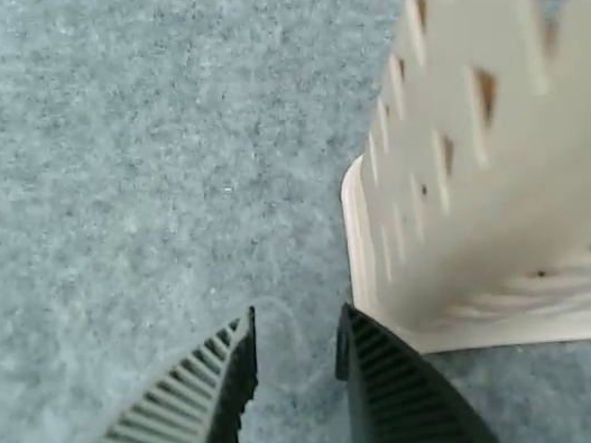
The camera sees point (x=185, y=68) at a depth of 17.9 cm.
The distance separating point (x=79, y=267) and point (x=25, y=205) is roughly 2.8 cm.
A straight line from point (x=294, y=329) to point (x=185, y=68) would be 9.7 cm long.
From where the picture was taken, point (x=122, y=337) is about 15.2 cm away.
